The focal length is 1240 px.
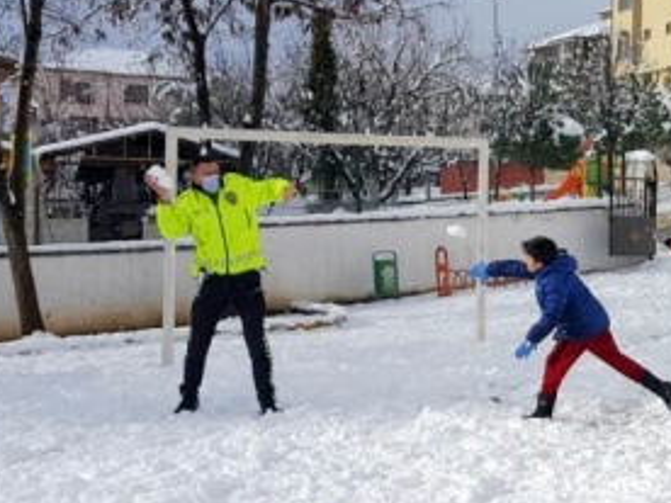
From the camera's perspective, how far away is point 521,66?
144ft

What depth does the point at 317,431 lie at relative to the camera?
837 centimetres

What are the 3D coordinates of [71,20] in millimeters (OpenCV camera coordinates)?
(-3391, -3000, 16512)

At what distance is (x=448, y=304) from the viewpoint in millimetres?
17850

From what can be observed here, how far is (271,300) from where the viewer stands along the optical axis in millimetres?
18138

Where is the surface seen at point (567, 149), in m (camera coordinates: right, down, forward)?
(7.24, -3.19, 38.15)

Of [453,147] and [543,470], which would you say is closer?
[543,470]

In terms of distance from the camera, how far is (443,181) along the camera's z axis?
52.3 m

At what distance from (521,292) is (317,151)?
17.1 metres

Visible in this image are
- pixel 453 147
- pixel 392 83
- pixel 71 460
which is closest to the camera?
pixel 71 460

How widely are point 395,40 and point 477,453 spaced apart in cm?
3092

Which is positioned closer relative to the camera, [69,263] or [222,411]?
[222,411]

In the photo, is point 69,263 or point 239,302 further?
point 69,263

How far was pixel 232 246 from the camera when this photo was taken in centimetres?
897

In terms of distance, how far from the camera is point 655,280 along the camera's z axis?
19.0 meters

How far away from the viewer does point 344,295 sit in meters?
18.8

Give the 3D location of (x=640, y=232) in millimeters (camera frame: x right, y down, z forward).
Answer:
(5556, -349, 22166)

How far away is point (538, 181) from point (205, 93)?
30824 millimetres

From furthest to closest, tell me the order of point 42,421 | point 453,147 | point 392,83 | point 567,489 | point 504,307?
1. point 392,83
2. point 504,307
3. point 453,147
4. point 42,421
5. point 567,489

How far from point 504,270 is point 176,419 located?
2.59m

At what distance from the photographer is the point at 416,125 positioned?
38.7m

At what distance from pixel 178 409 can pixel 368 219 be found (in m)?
10.0

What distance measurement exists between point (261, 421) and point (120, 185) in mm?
20004
